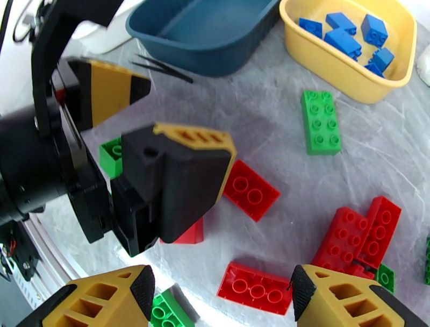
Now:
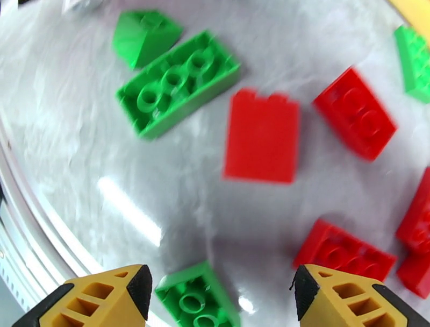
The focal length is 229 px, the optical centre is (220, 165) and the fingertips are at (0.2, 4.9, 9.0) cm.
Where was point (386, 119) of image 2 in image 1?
[270, 189]
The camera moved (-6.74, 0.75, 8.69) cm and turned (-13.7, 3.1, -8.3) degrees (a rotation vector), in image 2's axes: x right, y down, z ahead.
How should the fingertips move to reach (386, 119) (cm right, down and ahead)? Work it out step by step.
In image 1: (270, 189)
Lens distortion: too large to triangulate
Depth by eye ≈ 10.4 cm
Right of the camera ≈ 9.9 cm
Down from the camera ≈ -2.7 cm
Offset = (right, down, depth) − fingertips = (9.9, -2.7, 10.4) − (0.2, 4.9, 9.0) = (9.7, -7.6, 1.4) cm
Between the fingers? no
